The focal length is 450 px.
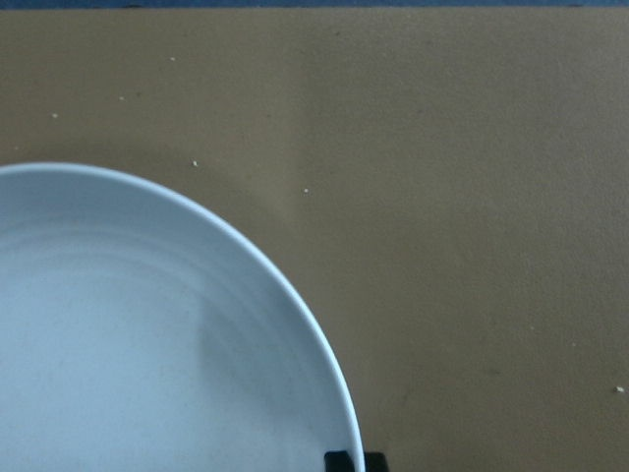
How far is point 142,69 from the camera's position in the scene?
0.596ft

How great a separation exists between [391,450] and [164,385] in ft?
0.291

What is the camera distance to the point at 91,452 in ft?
0.572

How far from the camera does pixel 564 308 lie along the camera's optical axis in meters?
0.161

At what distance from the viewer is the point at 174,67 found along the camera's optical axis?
0.180 metres

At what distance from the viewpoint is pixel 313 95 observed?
0.173 meters

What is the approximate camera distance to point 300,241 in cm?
17.2

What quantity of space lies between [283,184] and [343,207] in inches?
0.97

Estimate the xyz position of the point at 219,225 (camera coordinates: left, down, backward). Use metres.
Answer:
(0.036, -0.003, -0.169)

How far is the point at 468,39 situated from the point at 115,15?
0.456ft

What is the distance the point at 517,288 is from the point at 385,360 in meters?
0.054

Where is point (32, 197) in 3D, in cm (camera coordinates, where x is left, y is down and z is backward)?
(10.5, -1.4, -16.8)

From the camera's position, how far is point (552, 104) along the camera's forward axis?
16.2cm

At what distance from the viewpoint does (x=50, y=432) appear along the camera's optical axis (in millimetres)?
176

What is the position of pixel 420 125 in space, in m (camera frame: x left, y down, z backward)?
(-0.039, -0.040, -0.168)

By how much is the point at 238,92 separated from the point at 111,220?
0.225 ft

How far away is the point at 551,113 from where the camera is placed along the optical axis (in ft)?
0.532
